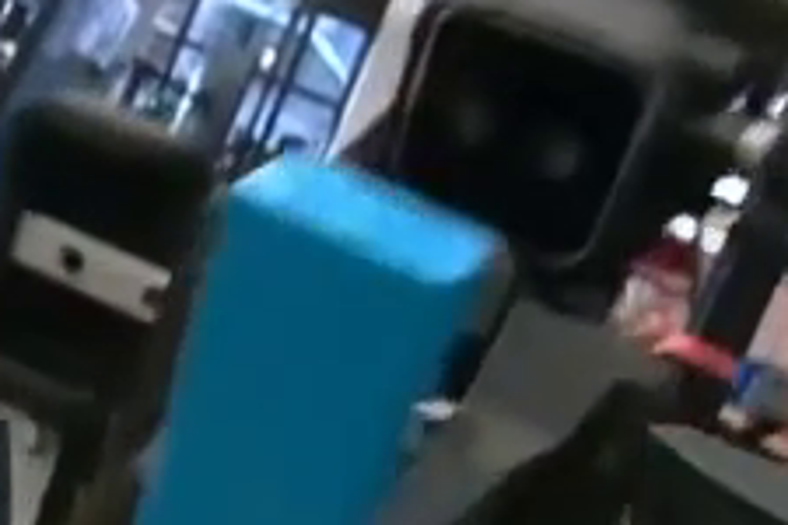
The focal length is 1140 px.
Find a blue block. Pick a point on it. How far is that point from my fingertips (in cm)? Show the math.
Where the fingertips would meet: at (341, 474), depth ≈ 11.0 cm
Blue block: at (341, 288), depth ≈ 11.8 cm
Forward = object depth − fingertip depth = 11.8 − 11.0 = 0.8 cm
Right of the fingertips ≈ 0.1 cm
Down from the fingertips ≈ -1.8 cm
Straight-line distance = √(forward² + right² + down²) = √(0.8² + 0.1² + (-1.8)²) = 2.0 cm
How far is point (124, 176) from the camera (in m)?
0.226
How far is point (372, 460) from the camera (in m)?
0.126
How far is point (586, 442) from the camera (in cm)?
18.1
